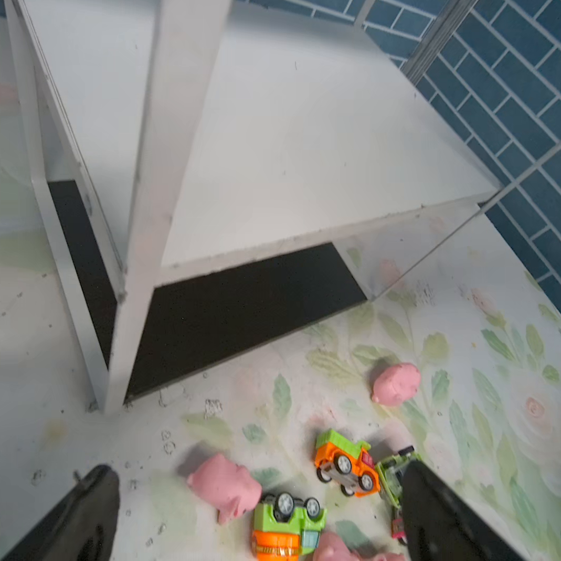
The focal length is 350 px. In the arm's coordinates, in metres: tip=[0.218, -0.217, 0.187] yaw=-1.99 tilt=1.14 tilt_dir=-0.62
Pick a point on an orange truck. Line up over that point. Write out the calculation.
Orange truck: at (345, 463)
Spot straight below the gripper: (148, 512)
Offset right in the image ≈ 0.137 m
Offset up in the image ≈ 0.030 m
Image right, in the arm's axes = (cos(yaw), sin(yaw)) = (cos(-1.99), sin(-1.99)) = (-0.407, -0.913)
Image up, in the arm's axes = (-sin(yaw), cos(yaw)) = (0.913, -0.407)
Move = offset right × image right + offset up × image up = 0.137 × (-0.407, -0.913) + 0.030 × (0.913, -0.407) = (-0.028, -0.137) m
New position = tip + move = (0.218, -0.217) + (-0.028, -0.137) = (0.190, -0.354) m
Length of the move = √((-0.028)² + (-0.137)²) = 0.140 m
Lined up before moving (within 0.02 m)? 0.140 ≥ 0.02, so no
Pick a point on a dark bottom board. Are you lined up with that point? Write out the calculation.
Dark bottom board: at (187, 339)
Spot straight below the gripper: (148, 512)
Offset right in the image ≈ 0.009 m
Offset up in the image ≈ 0.109 m
Image right, in the arm's axes = (cos(yaw), sin(yaw)) = (cos(-1.99), sin(-1.99)) = (-0.407, -0.913)
Image up, in the arm's axes = (-sin(yaw), cos(yaw)) = (0.913, -0.407)
Move = offset right × image right + offset up × image up = 0.009 × (-0.407, -0.913) + 0.109 × (0.913, -0.407) = (0.096, -0.053) m
New position = tip + move = (0.218, -0.217) + (0.096, -0.053) = (0.314, -0.270) m
Length of the move = √(0.096² + (-0.053)²) = 0.110 m
Lined up (within 0.02 m)? 0.110 ≥ 0.02, so no
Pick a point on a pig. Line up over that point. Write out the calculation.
Pig: at (222, 483)
Spot straight below the gripper: (148, 512)
Offset right in the image ≈ 0.044 m
Offset up in the image ≈ 0.015 m
Image right, in the arm's axes = (cos(yaw), sin(yaw)) = (cos(-1.99), sin(-1.99)) = (-0.407, -0.913)
Image up, in the arm's axes = (-sin(yaw), cos(yaw)) = (0.913, -0.407)
Move = offset right × image right + offset up × image up = 0.044 × (-0.407, -0.913) + 0.015 × (0.913, -0.407) = (-0.004, -0.046) m
New position = tip + move = (0.218, -0.217) + (-0.004, -0.046) = (0.214, -0.263) m
Length of the move = √((-0.004)² + (-0.046)²) = 0.046 m
Lined up before moving (within 0.02 m)? 0.046 ≥ 0.02, so no
